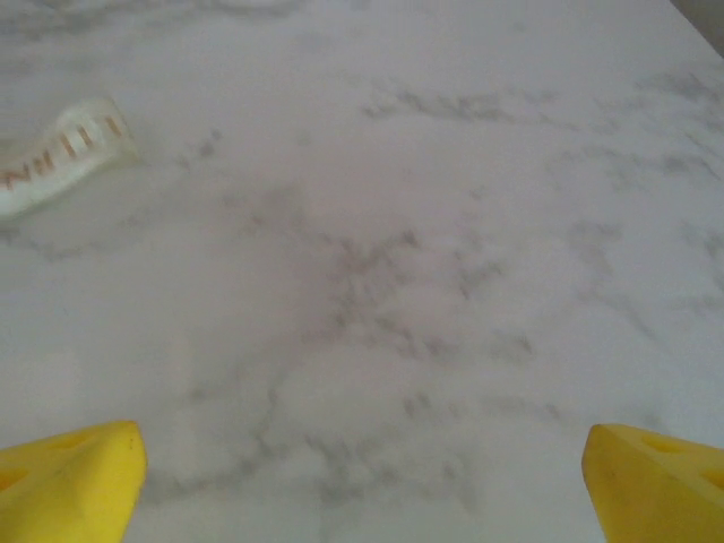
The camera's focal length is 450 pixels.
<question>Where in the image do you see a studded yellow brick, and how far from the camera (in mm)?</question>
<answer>The camera can't see the studded yellow brick from here.</answer>
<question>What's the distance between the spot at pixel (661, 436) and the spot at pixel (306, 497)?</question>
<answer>90 mm</answer>
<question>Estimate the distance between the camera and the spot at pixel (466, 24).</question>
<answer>236 mm</answer>
